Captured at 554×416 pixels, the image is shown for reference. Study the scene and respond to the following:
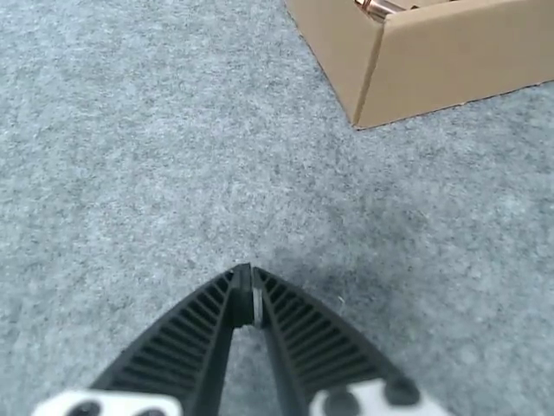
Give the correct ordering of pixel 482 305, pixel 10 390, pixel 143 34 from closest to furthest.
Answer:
pixel 10 390, pixel 482 305, pixel 143 34

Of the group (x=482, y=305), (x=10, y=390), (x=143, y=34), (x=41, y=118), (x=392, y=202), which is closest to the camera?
(x=10, y=390)

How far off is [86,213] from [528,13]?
22.4cm

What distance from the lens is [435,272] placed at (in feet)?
0.590

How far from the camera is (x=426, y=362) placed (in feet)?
0.531

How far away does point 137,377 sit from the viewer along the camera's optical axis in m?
0.082

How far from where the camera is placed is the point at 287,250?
183 millimetres

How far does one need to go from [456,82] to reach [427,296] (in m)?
0.113

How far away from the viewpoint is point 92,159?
0.668 feet

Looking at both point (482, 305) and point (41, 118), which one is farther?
point (41, 118)

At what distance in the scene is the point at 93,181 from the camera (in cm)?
19.8

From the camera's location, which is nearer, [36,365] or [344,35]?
[36,365]

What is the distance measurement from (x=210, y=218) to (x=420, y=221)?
0.336ft

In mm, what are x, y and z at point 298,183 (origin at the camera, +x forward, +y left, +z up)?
(200, -11, 13)

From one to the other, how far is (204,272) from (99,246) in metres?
0.051

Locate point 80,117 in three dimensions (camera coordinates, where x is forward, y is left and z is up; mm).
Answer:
(217, 108, 50)

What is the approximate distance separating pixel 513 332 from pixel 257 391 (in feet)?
0.367

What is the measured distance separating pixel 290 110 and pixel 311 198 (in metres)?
0.059

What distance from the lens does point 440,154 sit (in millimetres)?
211

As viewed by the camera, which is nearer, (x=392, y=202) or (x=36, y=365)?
(x=36, y=365)

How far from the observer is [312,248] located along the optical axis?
18.4cm

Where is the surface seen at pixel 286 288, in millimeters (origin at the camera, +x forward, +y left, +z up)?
(116, -3, -24)

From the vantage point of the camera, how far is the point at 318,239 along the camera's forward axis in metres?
0.186
